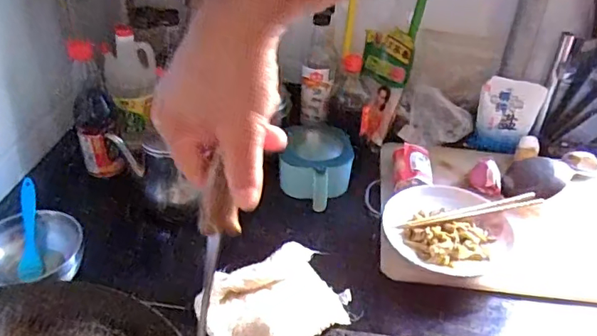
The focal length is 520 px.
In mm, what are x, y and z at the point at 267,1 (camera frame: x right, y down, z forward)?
(-15, -82, 255)

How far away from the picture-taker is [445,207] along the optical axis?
817mm

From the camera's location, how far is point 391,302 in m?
0.716

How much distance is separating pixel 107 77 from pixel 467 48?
0.657m

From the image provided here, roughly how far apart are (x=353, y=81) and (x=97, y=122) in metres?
0.443

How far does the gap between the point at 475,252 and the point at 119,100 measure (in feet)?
2.080

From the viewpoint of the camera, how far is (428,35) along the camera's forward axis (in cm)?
95.1

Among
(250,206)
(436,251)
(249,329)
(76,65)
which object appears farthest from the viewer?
(76,65)

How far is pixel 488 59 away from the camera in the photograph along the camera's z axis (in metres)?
0.970

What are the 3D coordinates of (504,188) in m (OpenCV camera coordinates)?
(0.354, 0.036, 0.887)

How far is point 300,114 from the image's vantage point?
3.234 feet

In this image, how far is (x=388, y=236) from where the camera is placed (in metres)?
0.757

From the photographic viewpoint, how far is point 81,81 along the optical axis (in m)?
0.824

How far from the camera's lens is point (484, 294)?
0.725m

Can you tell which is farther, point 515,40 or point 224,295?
point 515,40

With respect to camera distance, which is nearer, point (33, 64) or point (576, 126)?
point (33, 64)

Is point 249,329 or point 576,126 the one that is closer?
point 249,329

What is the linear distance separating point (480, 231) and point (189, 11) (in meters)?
0.643

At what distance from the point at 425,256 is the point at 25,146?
637 mm

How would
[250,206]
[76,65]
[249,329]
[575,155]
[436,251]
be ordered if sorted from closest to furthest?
[250,206] → [249,329] → [436,251] → [76,65] → [575,155]

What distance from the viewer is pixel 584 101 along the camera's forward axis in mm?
974

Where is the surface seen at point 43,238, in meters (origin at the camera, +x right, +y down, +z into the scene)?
(-0.360, 0.099, 0.731)

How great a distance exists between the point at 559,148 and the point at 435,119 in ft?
0.891
